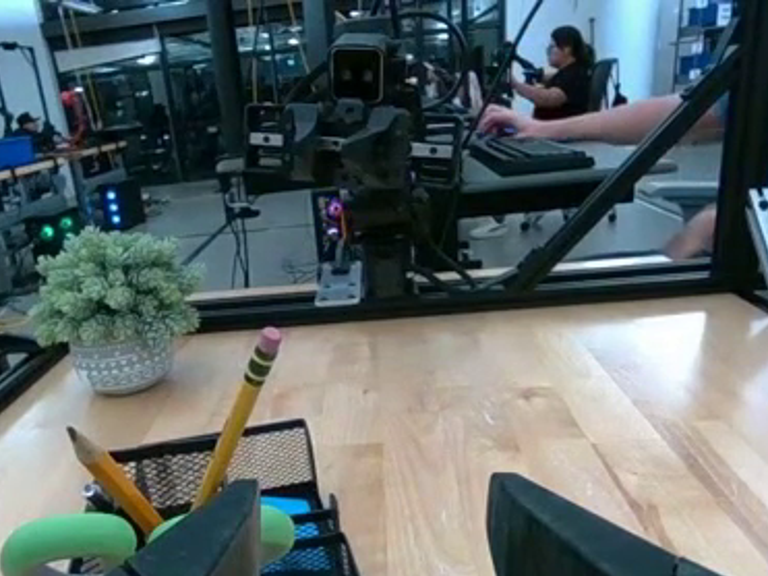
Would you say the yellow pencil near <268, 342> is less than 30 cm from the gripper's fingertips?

Yes

